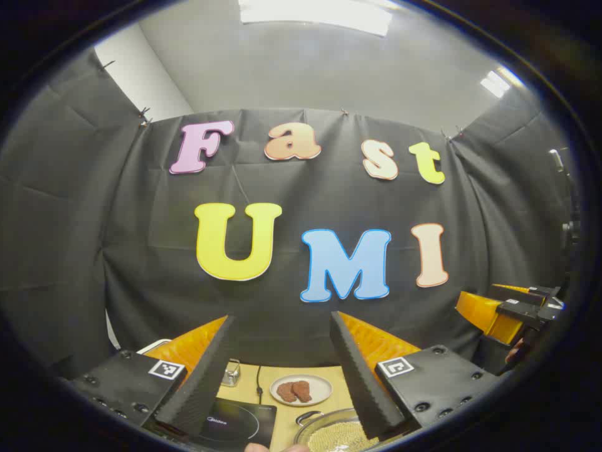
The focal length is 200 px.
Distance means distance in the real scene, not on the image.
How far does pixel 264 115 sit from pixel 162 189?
637 mm

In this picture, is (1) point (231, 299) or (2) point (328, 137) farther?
(2) point (328, 137)

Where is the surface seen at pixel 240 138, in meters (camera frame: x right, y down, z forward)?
(-0.267, -0.459, 0.811)

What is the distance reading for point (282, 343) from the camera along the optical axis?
0.662 metres

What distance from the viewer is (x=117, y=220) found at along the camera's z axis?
0.627m

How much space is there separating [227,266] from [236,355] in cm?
44.3

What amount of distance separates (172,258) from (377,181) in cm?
92.0

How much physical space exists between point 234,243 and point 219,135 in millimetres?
587

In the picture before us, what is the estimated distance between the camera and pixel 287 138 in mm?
834

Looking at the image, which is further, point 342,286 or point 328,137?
point 328,137

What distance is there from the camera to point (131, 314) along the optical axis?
590mm

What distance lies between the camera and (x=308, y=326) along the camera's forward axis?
0.681 meters

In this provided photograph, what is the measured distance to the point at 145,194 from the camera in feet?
2.281

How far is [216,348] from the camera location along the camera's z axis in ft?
0.295

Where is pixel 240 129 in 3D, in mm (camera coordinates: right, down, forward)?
(-275, -529, 824)

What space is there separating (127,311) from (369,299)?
42.49 inches

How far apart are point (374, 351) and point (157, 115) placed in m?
2.070

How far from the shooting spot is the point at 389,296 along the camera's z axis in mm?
717

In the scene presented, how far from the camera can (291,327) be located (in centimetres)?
67.5

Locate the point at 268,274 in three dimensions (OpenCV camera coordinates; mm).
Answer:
(-115, 196, 692)
